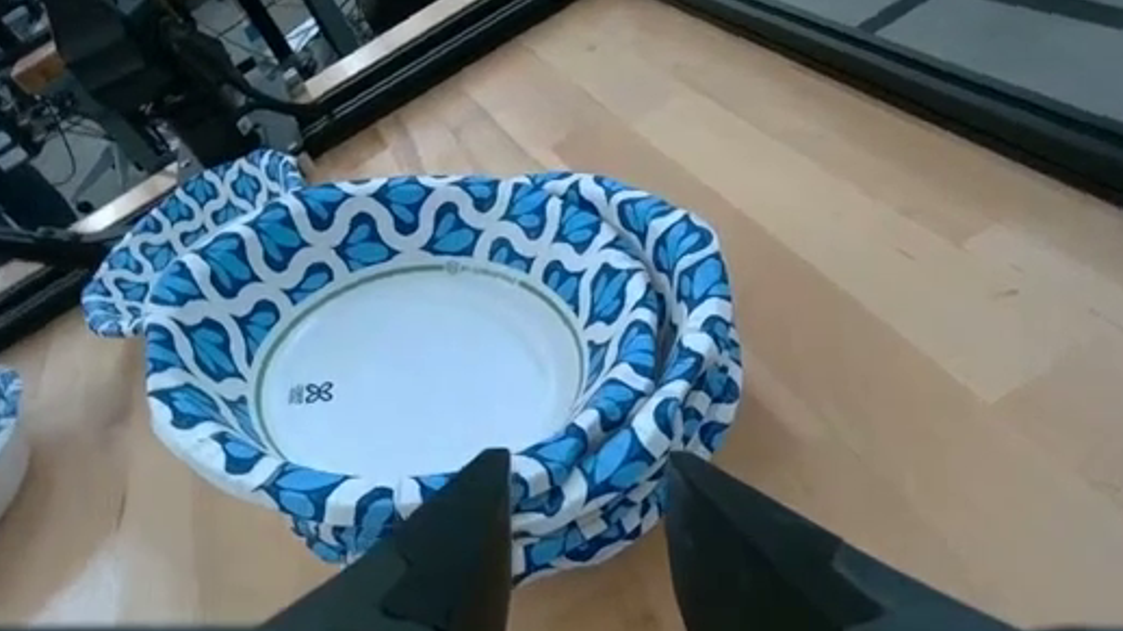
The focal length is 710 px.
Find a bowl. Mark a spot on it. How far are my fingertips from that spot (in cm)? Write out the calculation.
Where the fingertips would meet: pixel (598, 493), depth ~ 10.9 cm
Bowl: pixel (230, 189), depth ~ 57.6 cm
Ahead = object depth - fingertip depth = 57.6 - 10.9 = 46.7 cm
Right of the fingertips ~ -25.7 cm
Down from the fingertips ~ -16.9 cm
Total distance = sqrt(ahead**2 + right**2 + down**2) = sqrt(46.7**2 + (-25.7)**2 + (-16.9)**2) = 55.9 cm
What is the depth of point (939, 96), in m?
0.331
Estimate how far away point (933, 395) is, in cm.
25.4
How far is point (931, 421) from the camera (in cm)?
24.9
